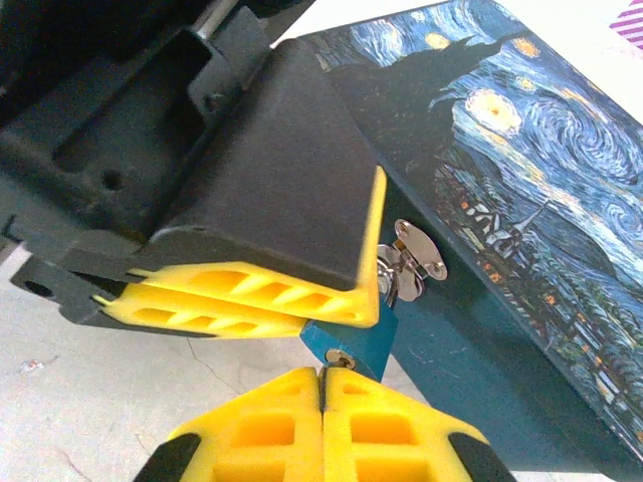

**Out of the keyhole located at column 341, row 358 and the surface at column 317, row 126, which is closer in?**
surface at column 317, row 126

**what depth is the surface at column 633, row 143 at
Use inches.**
6.3

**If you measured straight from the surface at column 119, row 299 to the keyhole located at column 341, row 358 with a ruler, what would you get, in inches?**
2.1

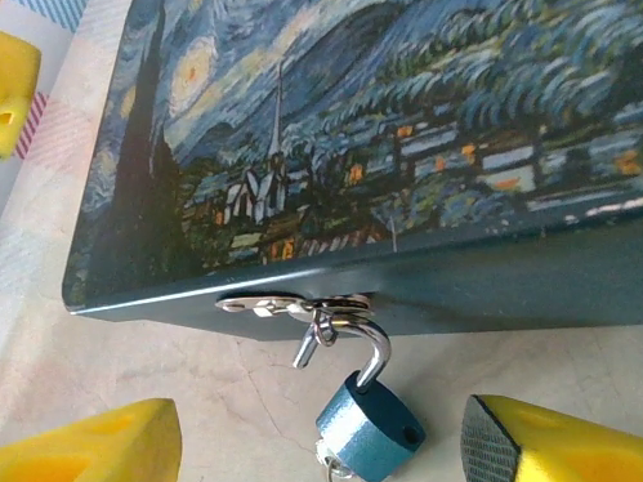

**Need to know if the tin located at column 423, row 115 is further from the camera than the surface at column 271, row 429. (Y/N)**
N

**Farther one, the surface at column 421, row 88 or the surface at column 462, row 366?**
surface at column 462, row 366

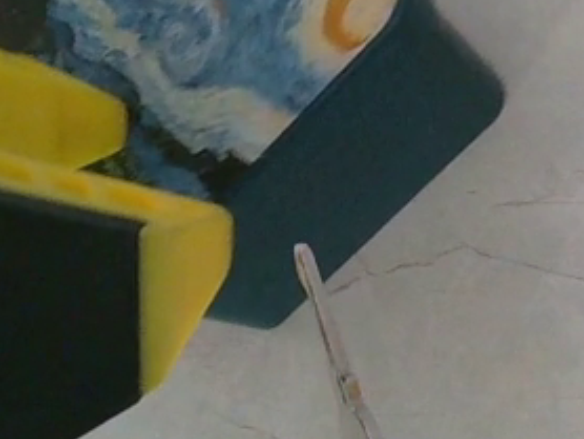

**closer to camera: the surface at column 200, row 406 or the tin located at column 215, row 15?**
tin located at column 215, row 15

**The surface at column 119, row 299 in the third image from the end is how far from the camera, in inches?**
3.2

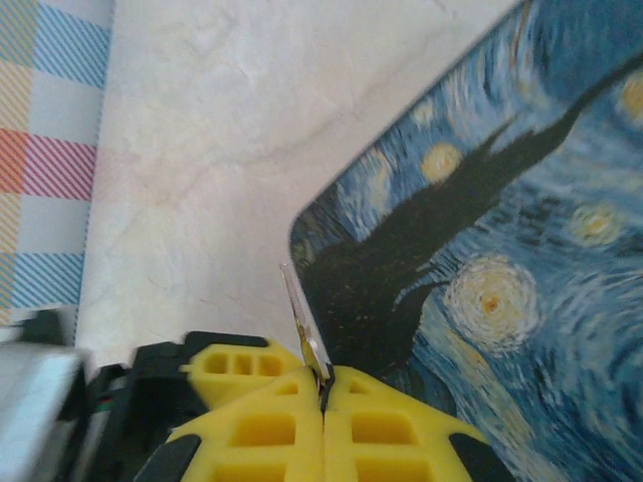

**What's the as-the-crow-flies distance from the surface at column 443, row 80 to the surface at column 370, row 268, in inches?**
2.3

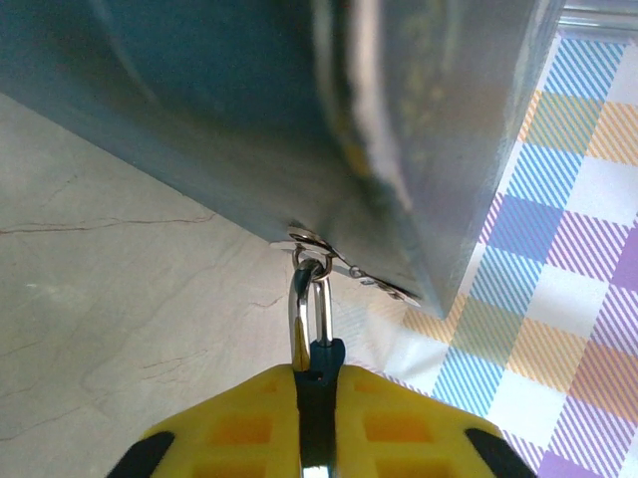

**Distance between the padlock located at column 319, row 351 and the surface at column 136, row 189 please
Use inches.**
2.3

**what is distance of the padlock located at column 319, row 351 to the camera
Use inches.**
3.5

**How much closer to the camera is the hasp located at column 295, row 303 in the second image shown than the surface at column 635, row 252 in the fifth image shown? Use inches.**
17.9

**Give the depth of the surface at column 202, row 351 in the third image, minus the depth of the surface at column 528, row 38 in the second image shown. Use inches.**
9.7

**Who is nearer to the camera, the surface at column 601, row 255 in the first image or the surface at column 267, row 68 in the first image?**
surface at column 267, row 68 in the first image

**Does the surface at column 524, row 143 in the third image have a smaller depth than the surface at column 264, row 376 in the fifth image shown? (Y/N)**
N

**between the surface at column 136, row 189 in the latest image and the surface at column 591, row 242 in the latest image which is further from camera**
surface at column 591, row 242 in the latest image

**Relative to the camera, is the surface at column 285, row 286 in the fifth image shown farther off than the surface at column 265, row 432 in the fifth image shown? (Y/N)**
Y

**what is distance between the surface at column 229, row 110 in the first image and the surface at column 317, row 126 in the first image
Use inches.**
0.7

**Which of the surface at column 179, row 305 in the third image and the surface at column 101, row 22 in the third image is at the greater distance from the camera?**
surface at column 101, row 22 in the third image

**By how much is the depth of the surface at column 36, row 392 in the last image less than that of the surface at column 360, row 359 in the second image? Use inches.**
2.9

